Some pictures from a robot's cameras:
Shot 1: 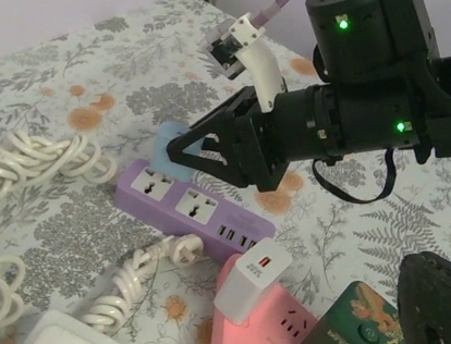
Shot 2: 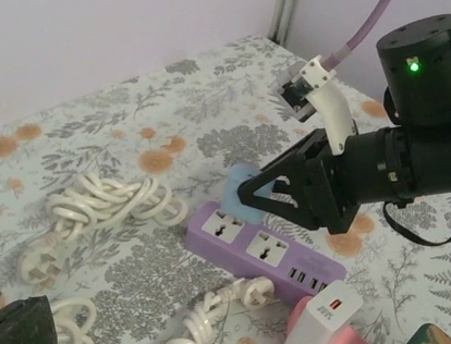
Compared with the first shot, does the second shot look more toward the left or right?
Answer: left
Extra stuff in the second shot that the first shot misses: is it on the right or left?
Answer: left
